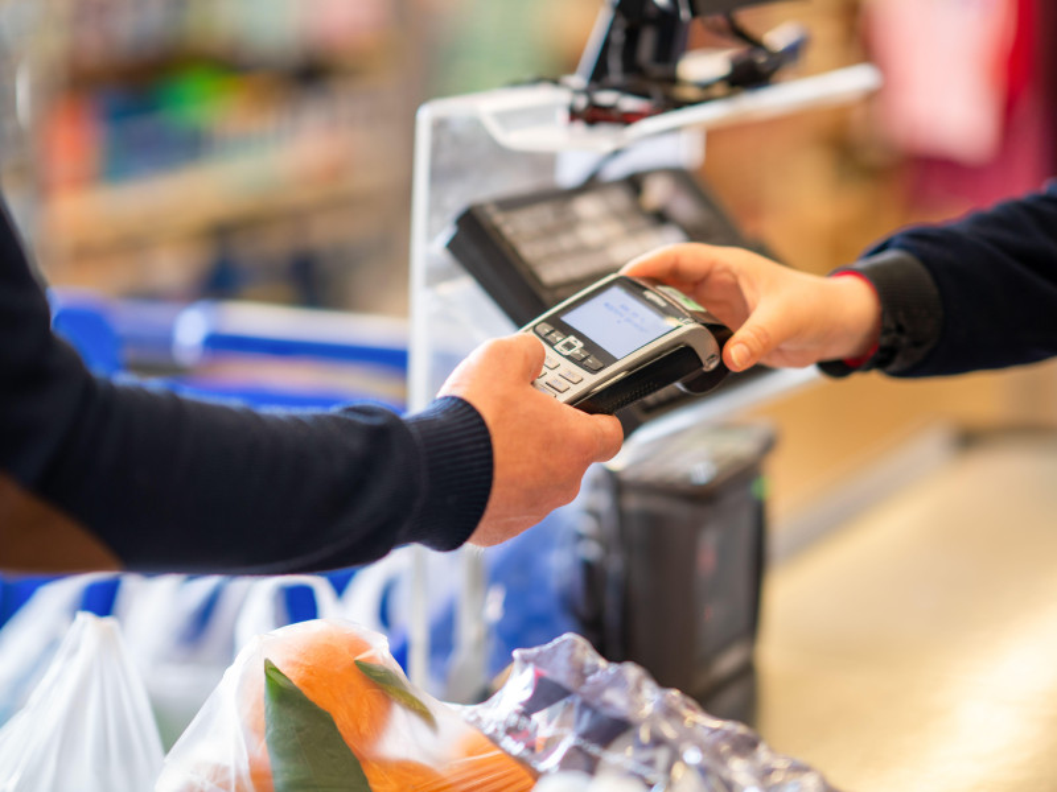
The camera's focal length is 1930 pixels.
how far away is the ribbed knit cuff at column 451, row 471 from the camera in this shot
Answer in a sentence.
The camera is 992 millimetres from the ribbed knit cuff at column 451, row 471.

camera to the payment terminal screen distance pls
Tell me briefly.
About 1105 millimetres from the camera.

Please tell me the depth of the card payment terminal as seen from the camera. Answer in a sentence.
It's about 1087 millimetres away.

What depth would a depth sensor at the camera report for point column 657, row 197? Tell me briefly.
Looks like 1419 millimetres.

